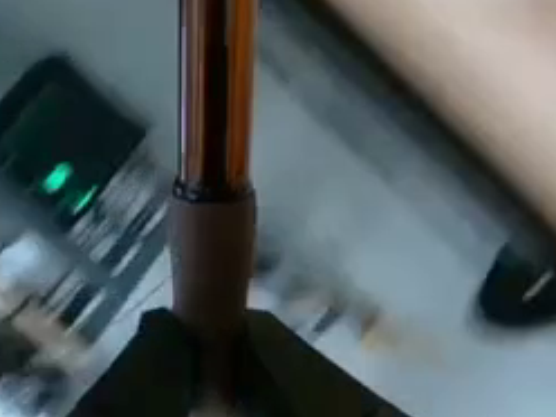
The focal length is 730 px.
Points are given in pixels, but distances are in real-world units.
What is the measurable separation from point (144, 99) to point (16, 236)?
0.669 m

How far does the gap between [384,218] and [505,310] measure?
1.804m

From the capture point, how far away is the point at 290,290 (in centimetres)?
305.5

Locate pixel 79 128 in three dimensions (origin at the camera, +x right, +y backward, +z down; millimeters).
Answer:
(-686, -2437, -275)

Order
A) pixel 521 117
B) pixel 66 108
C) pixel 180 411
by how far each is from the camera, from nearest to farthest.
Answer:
pixel 180 411
pixel 521 117
pixel 66 108

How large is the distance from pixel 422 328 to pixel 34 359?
1.515 m

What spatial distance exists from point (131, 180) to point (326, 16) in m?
2.331

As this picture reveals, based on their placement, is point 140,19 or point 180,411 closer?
point 180,411

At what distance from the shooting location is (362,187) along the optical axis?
83.39 inches

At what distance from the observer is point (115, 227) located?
2.569 meters

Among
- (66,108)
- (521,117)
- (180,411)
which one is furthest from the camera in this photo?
(66,108)

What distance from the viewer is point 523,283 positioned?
40.2 centimetres

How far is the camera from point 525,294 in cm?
40.0

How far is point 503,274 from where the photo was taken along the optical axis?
1.352 feet

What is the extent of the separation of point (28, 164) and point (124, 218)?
407 mm

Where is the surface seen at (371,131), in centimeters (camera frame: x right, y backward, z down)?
(4.2, -35.7, -3.6)

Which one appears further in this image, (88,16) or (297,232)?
(297,232)

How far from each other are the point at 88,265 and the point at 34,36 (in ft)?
2.771

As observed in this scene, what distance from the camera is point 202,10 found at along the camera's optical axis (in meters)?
0.084

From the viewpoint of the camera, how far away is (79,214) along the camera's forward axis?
2.425 metres

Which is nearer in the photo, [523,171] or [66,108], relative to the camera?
[523,171]

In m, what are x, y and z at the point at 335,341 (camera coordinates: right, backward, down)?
(0.231, -3.214, 0.576)

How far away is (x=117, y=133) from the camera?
2.494 metres
